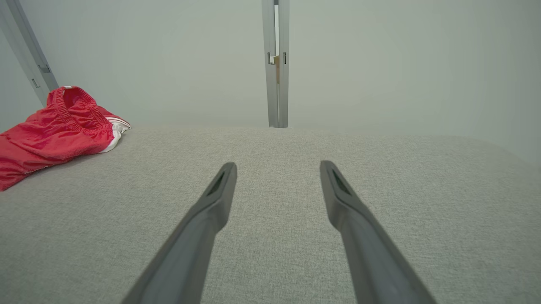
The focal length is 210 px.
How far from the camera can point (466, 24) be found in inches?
21.31

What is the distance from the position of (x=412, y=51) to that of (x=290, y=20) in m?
0.370

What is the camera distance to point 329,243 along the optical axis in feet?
0.713

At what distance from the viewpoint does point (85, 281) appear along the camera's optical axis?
196 mm

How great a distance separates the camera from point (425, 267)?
0.193 m

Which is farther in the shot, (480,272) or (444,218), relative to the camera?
(444,218)

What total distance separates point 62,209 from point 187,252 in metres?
0.335

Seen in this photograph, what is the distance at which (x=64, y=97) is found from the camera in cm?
43.5

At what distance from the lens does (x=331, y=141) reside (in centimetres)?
40.9

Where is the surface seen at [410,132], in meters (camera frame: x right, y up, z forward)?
(0.481, 0.064, 0.714)

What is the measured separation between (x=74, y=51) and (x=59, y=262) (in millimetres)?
967

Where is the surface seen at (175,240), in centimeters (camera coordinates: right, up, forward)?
(-3.1, -2.9, 6.7)

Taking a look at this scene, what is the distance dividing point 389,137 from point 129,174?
48.2cm

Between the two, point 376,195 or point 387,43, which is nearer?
point 376,195

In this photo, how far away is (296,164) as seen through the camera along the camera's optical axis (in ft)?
1.098

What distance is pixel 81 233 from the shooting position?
24.0 cm

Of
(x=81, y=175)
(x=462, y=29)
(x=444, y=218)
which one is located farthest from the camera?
(x=462, y=29)

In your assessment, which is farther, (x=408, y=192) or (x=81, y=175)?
(x=81, y=175)

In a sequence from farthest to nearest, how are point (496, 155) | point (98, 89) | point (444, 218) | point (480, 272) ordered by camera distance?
point (98, 89), point (496, 155), point (444, 218), point (480, 272)

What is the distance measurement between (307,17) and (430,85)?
1.419 ft

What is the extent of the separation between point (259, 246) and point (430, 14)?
732 millimetres

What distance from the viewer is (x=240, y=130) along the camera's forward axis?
48.6cm

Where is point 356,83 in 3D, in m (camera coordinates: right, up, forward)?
(0.280, 0.221, 0.674)
